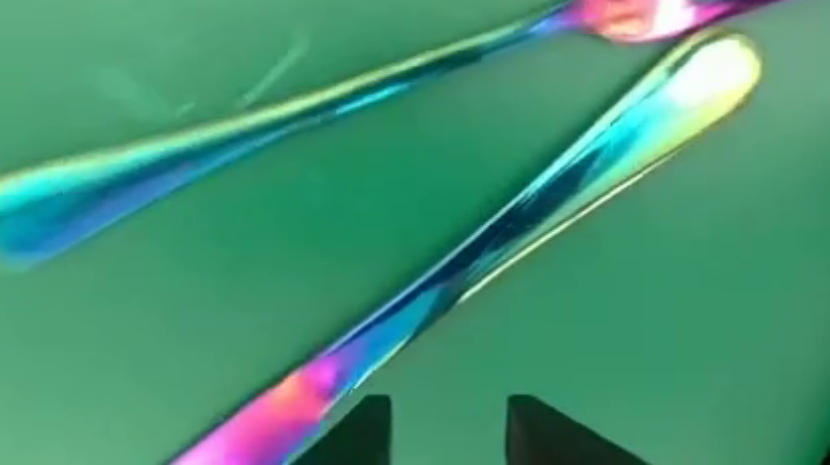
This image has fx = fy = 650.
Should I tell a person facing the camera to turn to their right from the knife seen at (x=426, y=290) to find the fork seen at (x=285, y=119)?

Yes

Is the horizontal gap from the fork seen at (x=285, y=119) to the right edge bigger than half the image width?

Yes

